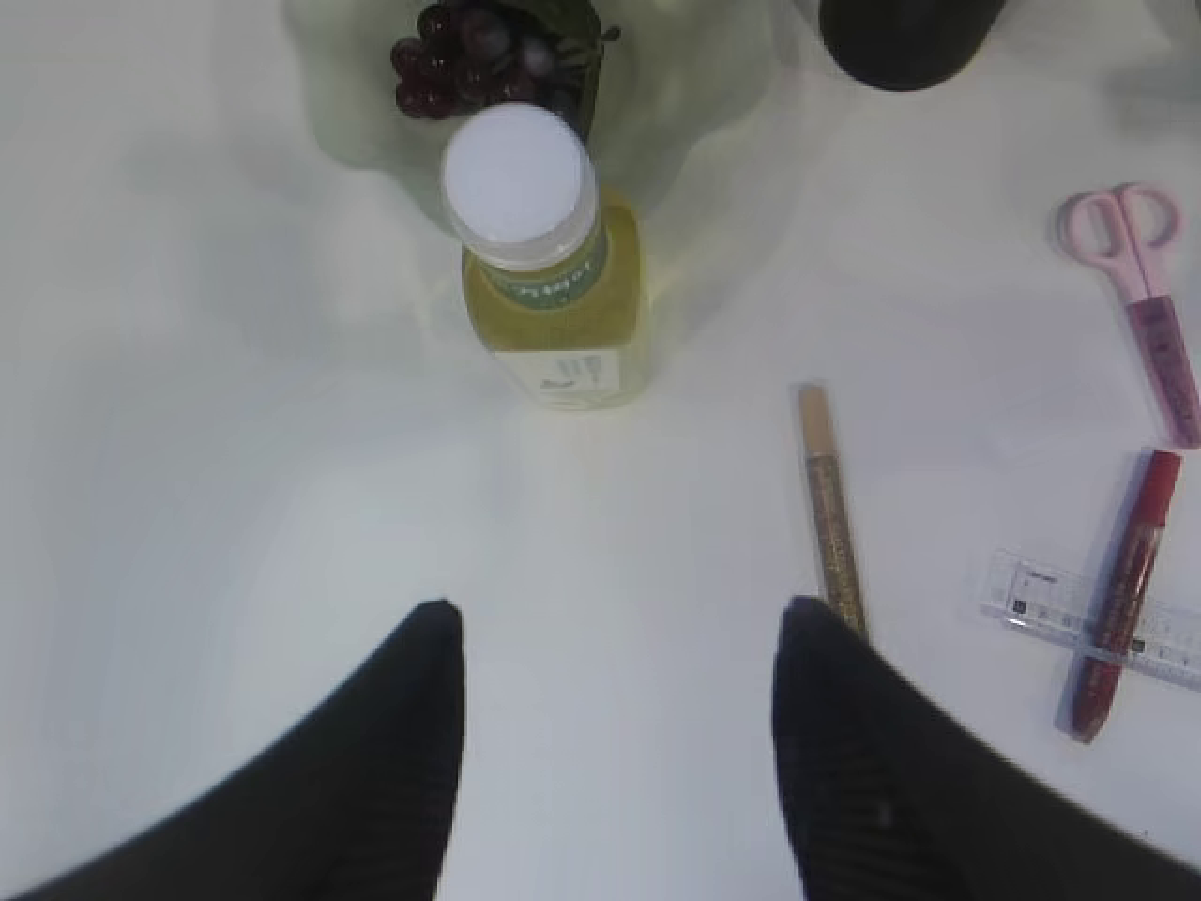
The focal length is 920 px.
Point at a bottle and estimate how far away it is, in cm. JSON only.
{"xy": [552, 252], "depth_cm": 24.9}
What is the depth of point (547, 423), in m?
0.432
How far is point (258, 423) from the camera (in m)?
0.444
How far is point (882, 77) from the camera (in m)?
0.436
